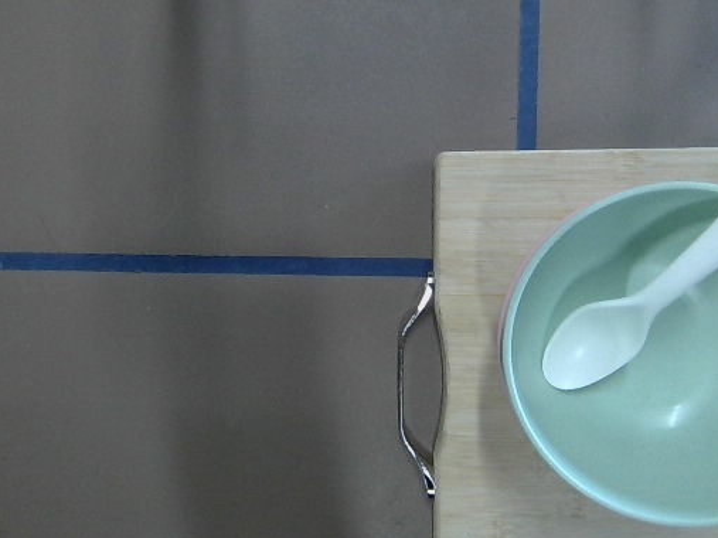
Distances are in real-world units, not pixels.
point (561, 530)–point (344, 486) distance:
113 millimeters
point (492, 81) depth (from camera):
351 millimeters
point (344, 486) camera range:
358 millimeters
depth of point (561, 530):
342 millimeters
